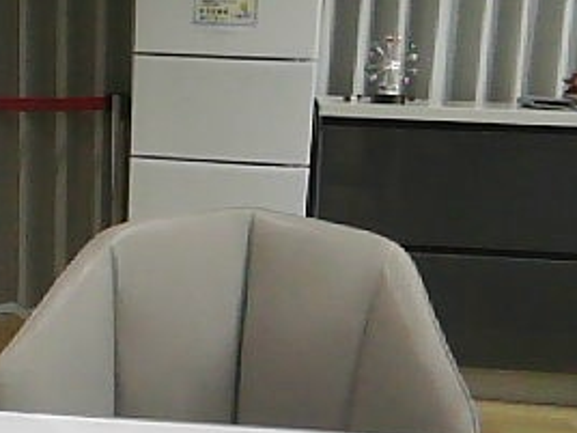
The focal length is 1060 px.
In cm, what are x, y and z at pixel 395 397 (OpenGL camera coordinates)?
(10.3, -17.7, -104.7)

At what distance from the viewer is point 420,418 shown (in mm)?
1019

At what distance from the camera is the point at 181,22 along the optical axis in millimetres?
3096

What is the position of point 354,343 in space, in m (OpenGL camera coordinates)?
(0.067, -0.130, -1.094)

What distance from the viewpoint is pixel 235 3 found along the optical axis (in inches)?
121.16

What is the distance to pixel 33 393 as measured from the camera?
1.014 m

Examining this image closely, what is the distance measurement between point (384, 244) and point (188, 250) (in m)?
0.205

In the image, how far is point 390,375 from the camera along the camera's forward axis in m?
1.058

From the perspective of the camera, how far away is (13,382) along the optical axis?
1007mm

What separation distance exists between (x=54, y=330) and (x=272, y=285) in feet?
0.761

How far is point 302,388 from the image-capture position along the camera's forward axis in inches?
42.88

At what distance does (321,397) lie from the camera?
1086mm

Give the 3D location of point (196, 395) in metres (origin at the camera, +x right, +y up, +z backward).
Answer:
(-0.094, -0.185, -1.090)

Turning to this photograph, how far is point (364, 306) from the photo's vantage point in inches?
43.30
